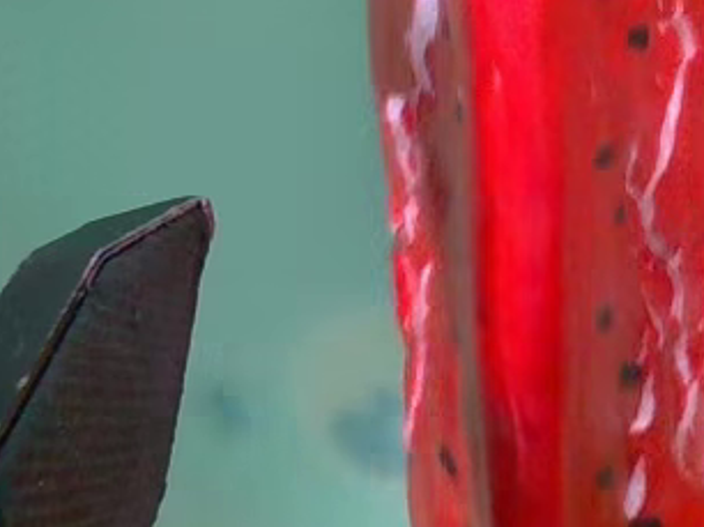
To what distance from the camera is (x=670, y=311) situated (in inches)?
3.55

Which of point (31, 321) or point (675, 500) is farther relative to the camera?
point (675, 500)

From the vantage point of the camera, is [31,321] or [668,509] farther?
[668,509]

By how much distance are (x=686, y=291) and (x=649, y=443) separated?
16mm

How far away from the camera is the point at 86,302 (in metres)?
0.073

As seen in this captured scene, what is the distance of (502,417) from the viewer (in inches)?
3.11

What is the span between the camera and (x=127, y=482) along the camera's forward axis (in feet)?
0.267

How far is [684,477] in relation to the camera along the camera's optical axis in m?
0.093

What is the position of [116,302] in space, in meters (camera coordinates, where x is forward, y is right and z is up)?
(0.079, -0.019, -0.003)

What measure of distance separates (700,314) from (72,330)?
6.1 cm

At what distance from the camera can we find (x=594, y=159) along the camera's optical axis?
8.0 centimetres

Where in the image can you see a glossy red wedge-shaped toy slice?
(571, 180)

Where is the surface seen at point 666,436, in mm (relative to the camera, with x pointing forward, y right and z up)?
(91, 32, -17)

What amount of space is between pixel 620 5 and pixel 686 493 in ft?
0.163

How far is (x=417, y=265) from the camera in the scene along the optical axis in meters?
0.098

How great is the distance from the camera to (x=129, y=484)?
8.2 cm

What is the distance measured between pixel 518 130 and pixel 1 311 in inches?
1.71
